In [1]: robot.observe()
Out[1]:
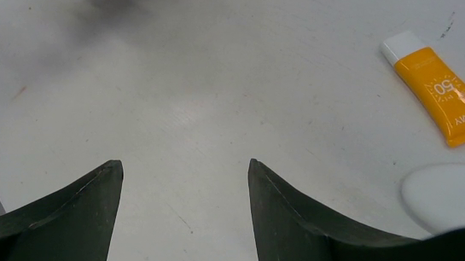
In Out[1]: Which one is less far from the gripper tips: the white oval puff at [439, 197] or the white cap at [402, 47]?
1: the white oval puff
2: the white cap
1
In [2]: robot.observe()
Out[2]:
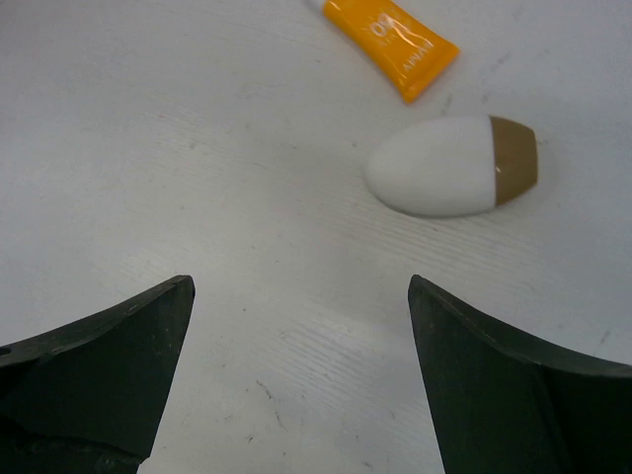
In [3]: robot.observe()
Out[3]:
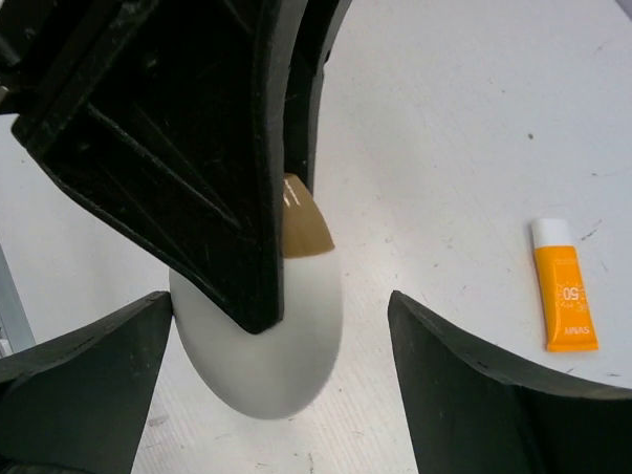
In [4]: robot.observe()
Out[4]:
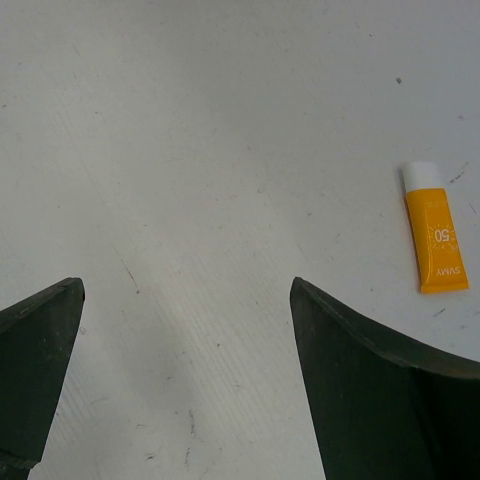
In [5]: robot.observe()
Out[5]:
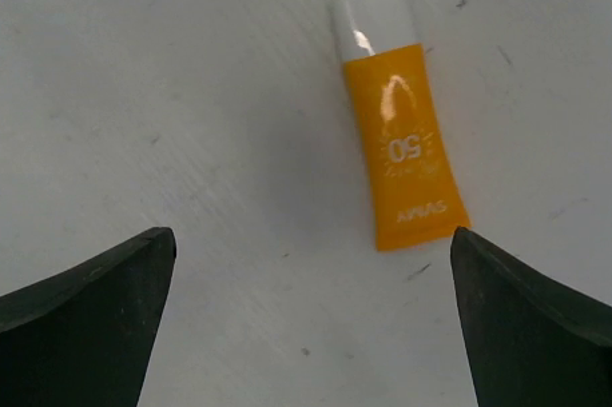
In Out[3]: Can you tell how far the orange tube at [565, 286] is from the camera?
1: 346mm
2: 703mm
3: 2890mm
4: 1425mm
1
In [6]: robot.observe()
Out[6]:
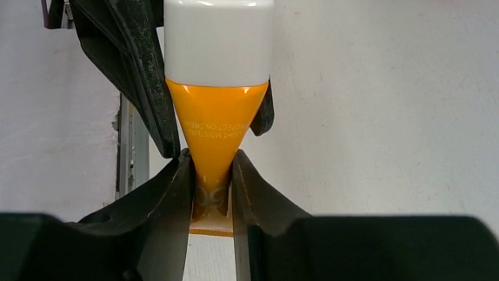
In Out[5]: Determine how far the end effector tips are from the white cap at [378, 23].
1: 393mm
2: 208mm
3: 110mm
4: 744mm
3
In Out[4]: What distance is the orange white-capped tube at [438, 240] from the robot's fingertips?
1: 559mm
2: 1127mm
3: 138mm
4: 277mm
4
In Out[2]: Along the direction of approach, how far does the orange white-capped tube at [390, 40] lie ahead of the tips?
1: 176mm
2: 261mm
1
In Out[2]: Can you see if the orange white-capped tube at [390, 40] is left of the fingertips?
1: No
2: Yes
1
